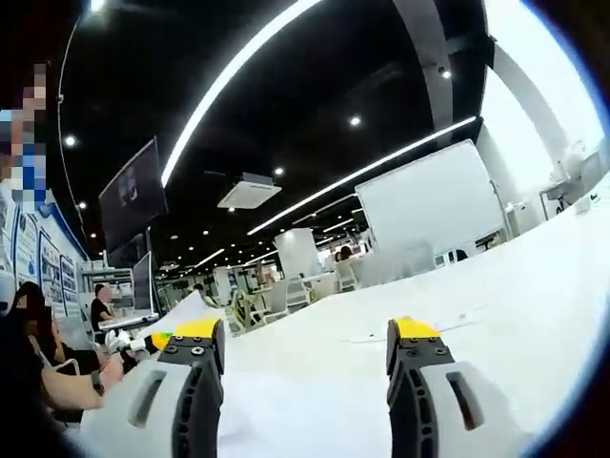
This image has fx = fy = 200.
depth margin the spot at (166,265) over the spot at (332,381): 15.5 feet
farther from camera (the spot at (215,281) vs the spot at (443,292)): the spot at (215,281)
direct distance the spot at (377,96)–the spot at (166,265): 21.8 feet
relative depth the spot at (199,175) wrt the spot at (377,96): 2.0 feet
the spot at (221,119) distance to camera: 7.2 feet
true distance the spot at (215,281) to the spot at (443,292): 17.8 feet
